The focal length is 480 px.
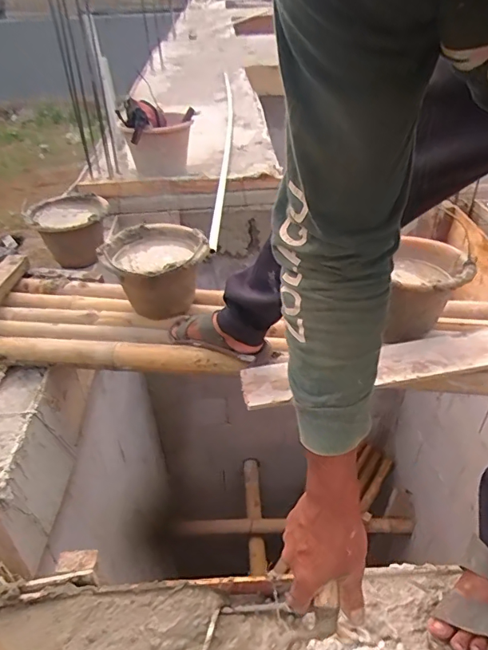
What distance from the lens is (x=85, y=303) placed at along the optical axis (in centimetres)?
127.2

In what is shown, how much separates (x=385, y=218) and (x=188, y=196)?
5.521 feet

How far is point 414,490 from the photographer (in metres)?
2.313

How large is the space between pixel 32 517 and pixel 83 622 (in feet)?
1.226

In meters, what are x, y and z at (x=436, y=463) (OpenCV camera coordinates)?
(0.826, 0.599, 2.026)

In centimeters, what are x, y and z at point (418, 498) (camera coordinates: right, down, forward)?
(85.3, 85.2, 230.6)

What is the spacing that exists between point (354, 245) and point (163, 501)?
230.1 cm

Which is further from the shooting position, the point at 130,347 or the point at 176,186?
the point at 176,186

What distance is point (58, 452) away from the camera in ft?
3.655

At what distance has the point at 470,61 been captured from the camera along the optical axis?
26.4 centimetres

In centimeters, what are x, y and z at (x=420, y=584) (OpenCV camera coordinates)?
(26.2, 38.7, 69.3)

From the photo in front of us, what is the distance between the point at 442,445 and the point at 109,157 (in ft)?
5.928

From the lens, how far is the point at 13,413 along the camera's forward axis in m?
1.040

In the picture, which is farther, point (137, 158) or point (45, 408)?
point (137, 158)

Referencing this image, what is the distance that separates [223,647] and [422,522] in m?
2.041

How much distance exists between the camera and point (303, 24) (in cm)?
25.1

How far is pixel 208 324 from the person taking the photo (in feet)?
3.484

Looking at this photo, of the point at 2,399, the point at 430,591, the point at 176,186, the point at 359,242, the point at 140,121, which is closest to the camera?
the point at 359,242

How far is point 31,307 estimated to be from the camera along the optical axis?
4.154 ft

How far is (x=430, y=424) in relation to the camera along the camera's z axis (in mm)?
2045

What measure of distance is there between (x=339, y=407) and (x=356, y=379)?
28 millimetres

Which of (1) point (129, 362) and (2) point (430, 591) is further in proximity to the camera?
(1) point (129, 362)

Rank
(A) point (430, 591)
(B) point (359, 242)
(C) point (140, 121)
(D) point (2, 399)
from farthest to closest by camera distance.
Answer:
1. (C) point (140, 121)
2. (D) point (2, 399)
3. (A) point (430, 591)
4. (B) point (359, 242)
